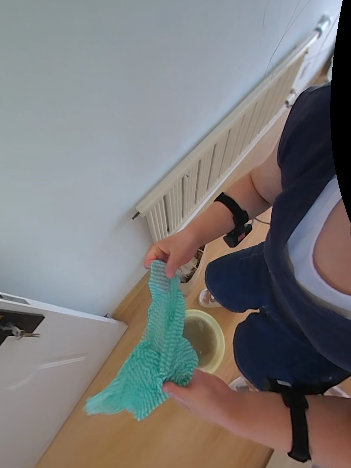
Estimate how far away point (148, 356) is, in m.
0.335
